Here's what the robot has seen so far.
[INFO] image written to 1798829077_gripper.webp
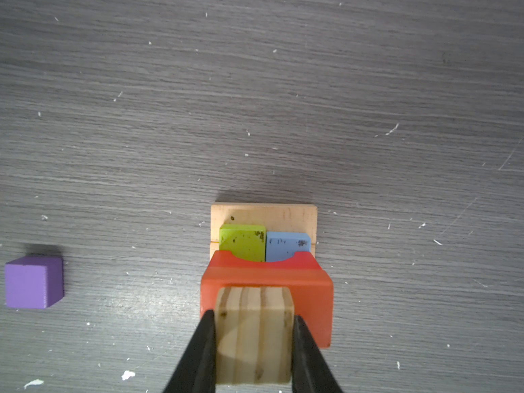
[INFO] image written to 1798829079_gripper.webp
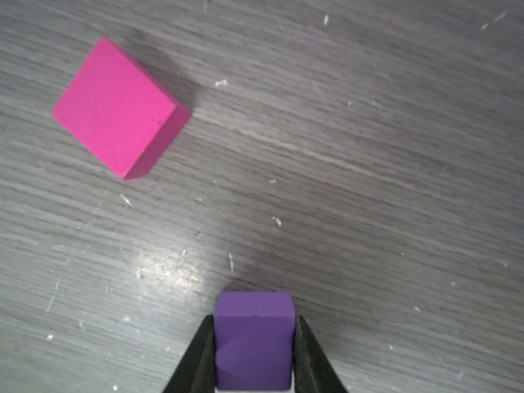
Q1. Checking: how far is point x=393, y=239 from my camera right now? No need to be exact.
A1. Point x=393, y=239 lies at roughly 9 centimeters from the camera.

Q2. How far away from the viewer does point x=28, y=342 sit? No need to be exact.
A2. In this image, the depth of point x=28, y=342 is roughly 10 centimeters.

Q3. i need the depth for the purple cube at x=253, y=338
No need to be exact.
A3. The camera sees the purple cube at x=253, y=338 at a depth of 8 centimeters.

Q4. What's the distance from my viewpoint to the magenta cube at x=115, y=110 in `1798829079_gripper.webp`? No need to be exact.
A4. The image puts the magenta cube at x=115, y=110 in `1798829079_gripper.webp` at a depth of 7 centimeters.

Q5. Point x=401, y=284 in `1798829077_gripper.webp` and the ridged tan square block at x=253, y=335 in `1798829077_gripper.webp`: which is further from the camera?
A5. Ranking point x=401, y=284 in `1798829077_gripper.webp` and the ridged tan square block at x=253, y=335 in `1798829077_gripper.webp` by depth, the farther comes out as point x=401, y=284 in `1798829077_gripper.webp`.

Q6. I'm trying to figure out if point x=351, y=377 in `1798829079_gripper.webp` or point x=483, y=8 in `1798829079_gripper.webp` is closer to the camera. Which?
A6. Out of point x=351, y=377 in `1798829079_gripper.webp` and point x=483, y=8 in `1798829079_gripper.webp`, closest to the camera is point x=483, y=8 in `1798829079_gripper.webp`.

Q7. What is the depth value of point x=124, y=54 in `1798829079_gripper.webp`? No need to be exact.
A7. From where the picture was taken, point x=124, y=54 in `1798829079_gripper.webp` is about 7 centimeters away.

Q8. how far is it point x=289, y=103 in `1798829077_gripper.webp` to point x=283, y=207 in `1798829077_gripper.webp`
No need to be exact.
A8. The distance separating point x=289, y=103 in `1798829077_gripper.webp` and point x=283, y=207 in `1798829077_gripper.webp` is roughly 7 centimeters.

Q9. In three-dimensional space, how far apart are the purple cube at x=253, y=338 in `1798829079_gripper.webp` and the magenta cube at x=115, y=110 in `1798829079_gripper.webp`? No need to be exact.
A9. distance from the purple cube at x=253, y=338 in `1798829079_gripper.webp` to the magenta cube at x=115, y=110 in `1798829079_gripper.webp` is roughly 8 centimeters

